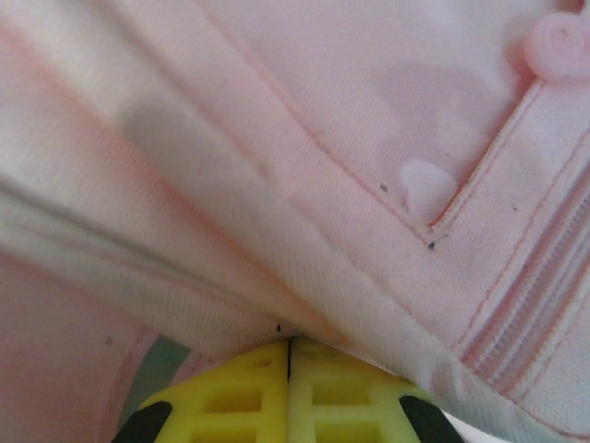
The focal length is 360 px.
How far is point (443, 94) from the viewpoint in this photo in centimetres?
10.4

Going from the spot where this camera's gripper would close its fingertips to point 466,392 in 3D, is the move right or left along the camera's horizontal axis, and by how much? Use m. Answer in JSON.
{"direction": "right", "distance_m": 0.036}

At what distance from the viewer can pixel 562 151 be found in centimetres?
10.1

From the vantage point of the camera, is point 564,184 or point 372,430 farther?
point 564,184

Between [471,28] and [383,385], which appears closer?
[383,385]

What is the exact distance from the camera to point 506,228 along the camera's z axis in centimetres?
9.4

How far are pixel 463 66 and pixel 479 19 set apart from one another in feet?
0.050

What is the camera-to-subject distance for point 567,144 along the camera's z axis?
0.101 meters

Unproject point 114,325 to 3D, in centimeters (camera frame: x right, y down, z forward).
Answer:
(-4.4, 2.6, 9.0)

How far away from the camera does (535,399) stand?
8.5cm

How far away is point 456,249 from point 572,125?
5.4 centimetres

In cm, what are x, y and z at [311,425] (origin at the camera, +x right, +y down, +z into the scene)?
(0.3, 3.2, 5.6)

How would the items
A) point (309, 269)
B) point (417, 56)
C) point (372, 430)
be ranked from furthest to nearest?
point (417, 56)
point (309, 269)
point (372, 430)

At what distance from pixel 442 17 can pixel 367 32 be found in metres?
0.025

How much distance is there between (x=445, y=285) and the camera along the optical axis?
0.288ft

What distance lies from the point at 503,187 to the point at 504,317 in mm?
34

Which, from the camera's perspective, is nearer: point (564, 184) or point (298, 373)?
point (298, 373)

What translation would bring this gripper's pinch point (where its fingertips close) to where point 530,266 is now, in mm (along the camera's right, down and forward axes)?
(62, -23, 0)

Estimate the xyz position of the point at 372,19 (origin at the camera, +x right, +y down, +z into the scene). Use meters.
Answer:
(0.022, -0.055, 0.098)

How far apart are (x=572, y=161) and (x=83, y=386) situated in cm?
14.5

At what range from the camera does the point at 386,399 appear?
0.204 feet

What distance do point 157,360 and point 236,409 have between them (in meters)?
0.036

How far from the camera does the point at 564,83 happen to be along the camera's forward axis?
10.4cm

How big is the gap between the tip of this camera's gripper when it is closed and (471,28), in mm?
106

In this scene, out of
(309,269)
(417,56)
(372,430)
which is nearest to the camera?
(372,430)

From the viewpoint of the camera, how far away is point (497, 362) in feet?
0.288
